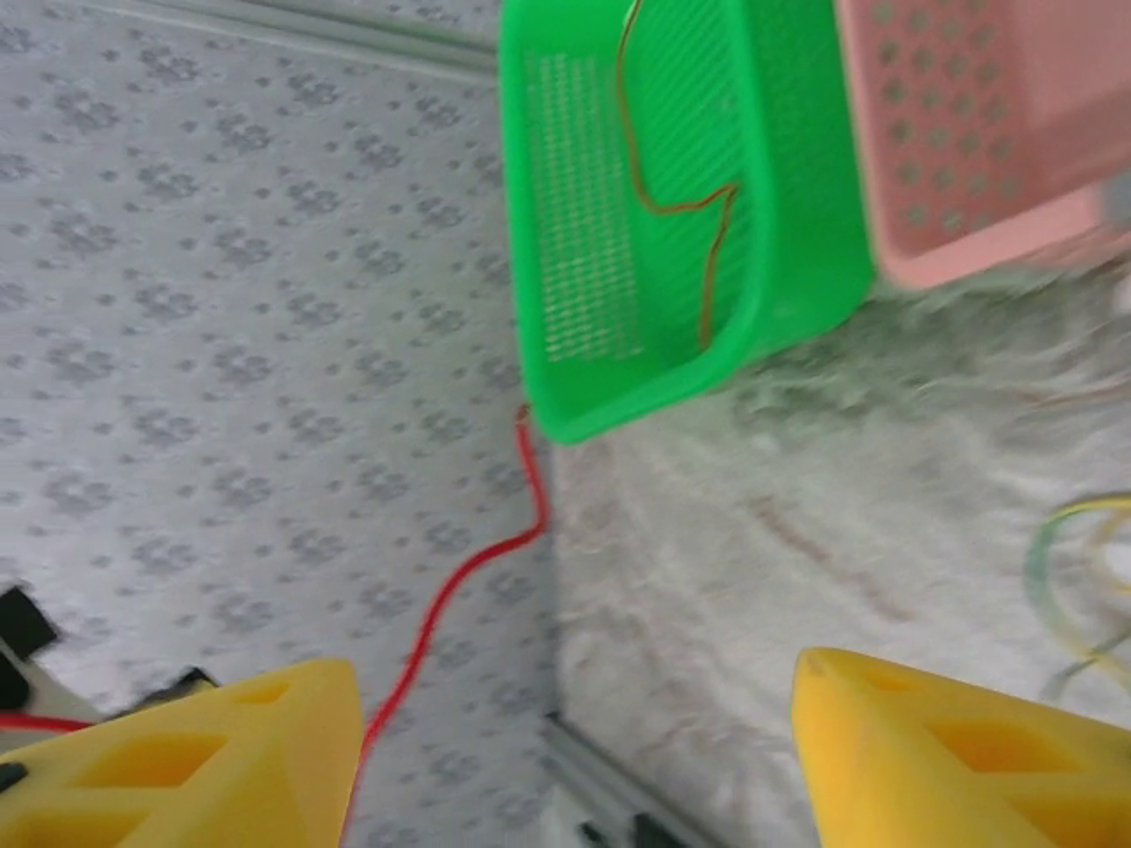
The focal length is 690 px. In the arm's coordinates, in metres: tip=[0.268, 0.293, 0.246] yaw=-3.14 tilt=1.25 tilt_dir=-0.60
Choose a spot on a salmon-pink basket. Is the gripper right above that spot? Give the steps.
Salmon-pink basket: at (992, 105)
Going straight down, the gripper lands: right of the image
Error right in the image ≈ -0.070 m
Error up in the image ≈ 0.167 m
Image right, in the arm's axes = (cos(yaw), sin(yaw)) = (cos(-3.14), sin(-3.14)) = (-1.000, -0.002)
Image up, in the arm's axes = (-sin(yaw), cos(yaw)) = (0.002, -1.000)
Move = error right × image right + error up × image up = -0.070 × (-1.000, -0.002) + 0.167 × (0.002, -1.000) = (0.070, -0.167) m
Target = tip + move = (0.268, 0.293) + (0.070, -0.167) = (0.338, 0.126) m
Length of the move = √(0.070² + (-0.167)²) = 0.181 m
Lined up (within 0.02 m)? 0.181 ≥ 0.02, so no
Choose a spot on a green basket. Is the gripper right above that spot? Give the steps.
Green basket: at (764, 101)
Going straight down, the gripper lands: right of the image
Error right in the image ≈ -0.107 m
Error up in the image ≈ 0.175 m
Image right, in the arm's axes = (cos(yaw), sin(yaw)) = (cos(-3.14), sin(-3.14)) = (-1.000, -0.002)
Image up, in the arm's axes = (-sin(yaw), cos(yaw)) = (0.002, -1.000)
Move = error right × image right + error up × image up = -0.107 × (-1.000, -0.002) + 0.175 × (0.002, -1.000) = (0.107, -0.175) m
Target = tip + move = (0.268, 0.293) + (0.107, -0.175) = (0.375, 0.118) m
Length of the move = √(0.107² + (-0.175)²) = 0.205 m
Lined up (within 0.02 m)? 0.205 ≥ 0.02, so no
